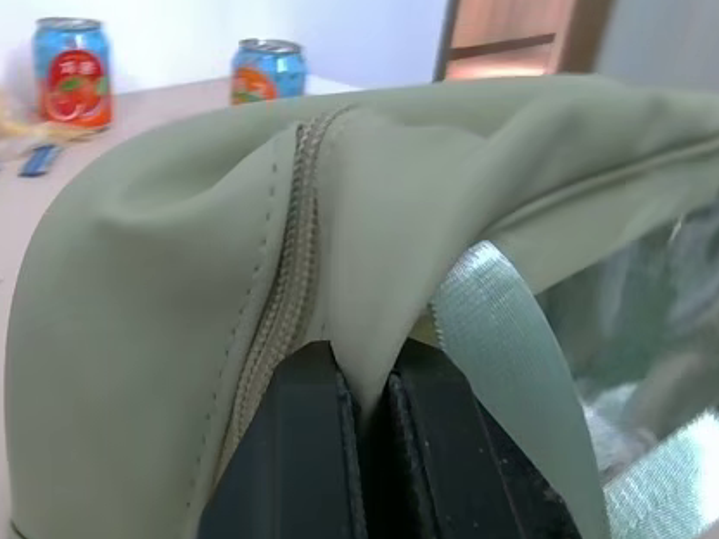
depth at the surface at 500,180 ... 10.8 centimetres.
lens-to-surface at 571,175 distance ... 12.8 centimetres.
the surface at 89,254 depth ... 11.1 centimetres.
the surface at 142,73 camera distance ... 71.4 centimetres.
